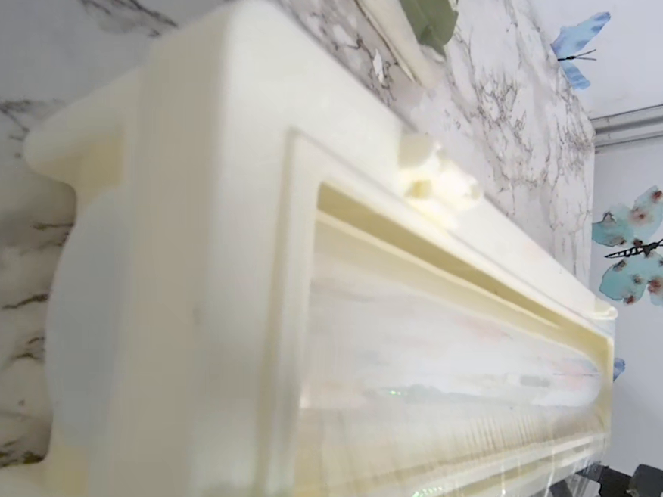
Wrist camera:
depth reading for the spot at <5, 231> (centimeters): 12.1
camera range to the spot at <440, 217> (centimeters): 12.1
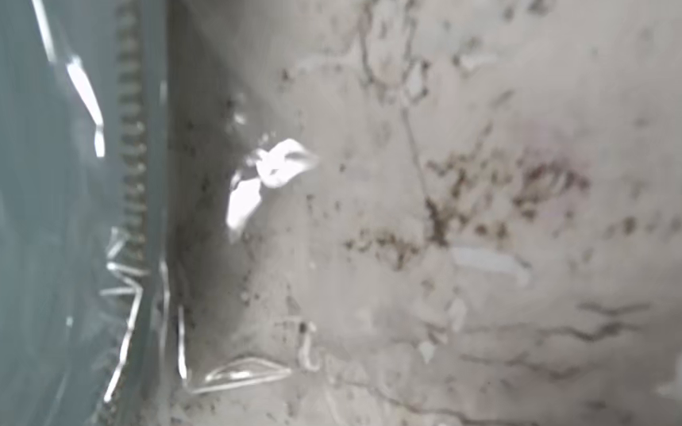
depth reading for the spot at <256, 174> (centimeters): 9.2
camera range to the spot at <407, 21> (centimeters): 7.8
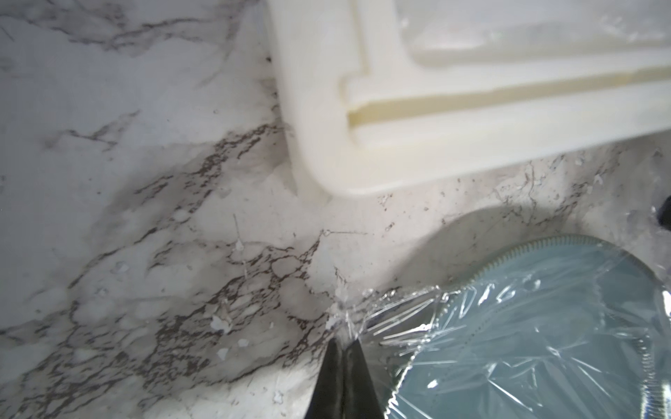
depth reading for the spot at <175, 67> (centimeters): 10.2
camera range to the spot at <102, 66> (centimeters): 9.6
